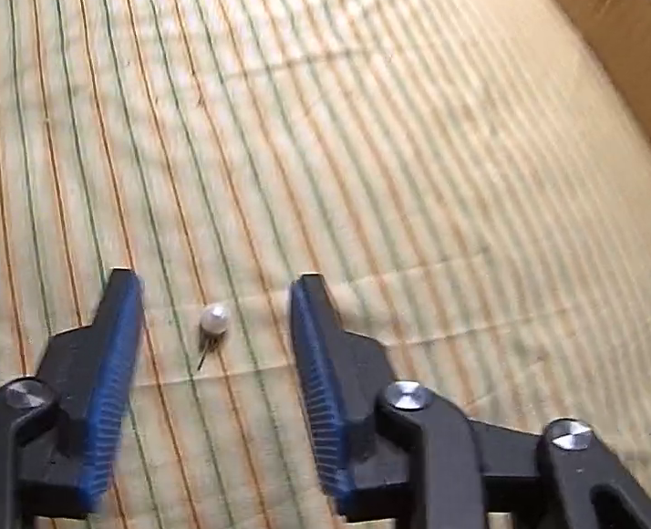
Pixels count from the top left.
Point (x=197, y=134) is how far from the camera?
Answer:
7.2 inches
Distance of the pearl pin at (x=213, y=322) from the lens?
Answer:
6.3 inches
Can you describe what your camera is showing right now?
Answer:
I see my two black fingers with blue ridged pads held apart over a cream cloth with green and orange stripes. Between them lies a small item with a shiny, pale round head and a thin dark stem. A plain brown surface shows in the top right corner.
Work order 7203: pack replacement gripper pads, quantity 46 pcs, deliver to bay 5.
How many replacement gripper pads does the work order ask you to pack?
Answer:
The work order asks for 46 pcs.
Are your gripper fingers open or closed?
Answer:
They're open.
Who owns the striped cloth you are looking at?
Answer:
I can't tell from the photo who owns the cloth.
